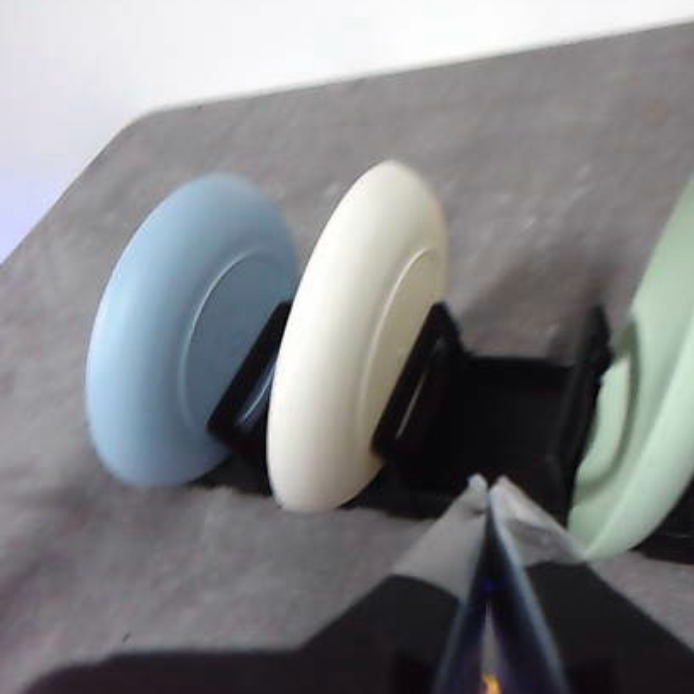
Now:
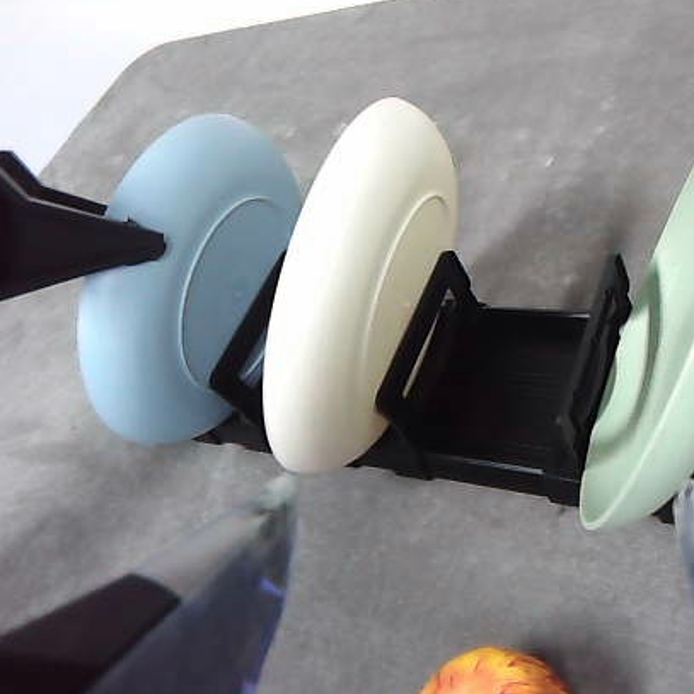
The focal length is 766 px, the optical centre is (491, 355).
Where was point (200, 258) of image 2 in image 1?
[203, 309]
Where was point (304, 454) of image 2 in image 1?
[303, 492]
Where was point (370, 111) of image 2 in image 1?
[370, 175]
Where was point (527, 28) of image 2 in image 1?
[509, 99]
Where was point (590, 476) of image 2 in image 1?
[576, 514]
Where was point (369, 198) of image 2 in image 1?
[372, 251]
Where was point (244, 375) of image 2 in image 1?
[242, 418]
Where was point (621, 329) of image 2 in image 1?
[603, 377]
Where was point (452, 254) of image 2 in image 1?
[443, 306]
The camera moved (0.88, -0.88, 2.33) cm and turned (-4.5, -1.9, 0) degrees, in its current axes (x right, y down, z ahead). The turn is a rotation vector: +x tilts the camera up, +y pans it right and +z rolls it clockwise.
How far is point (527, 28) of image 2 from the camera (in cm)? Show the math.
Match in image 1: (509, 99)
Lens distortion: small
With the camera's turn undone = (509, 99) rotated by (4.5, 1.9, 0) degrees = (535, 30)
Disparity in x = 535 - 527 = 8 px, too small to triangulate
Depth by eye ≈ 68.2 cm
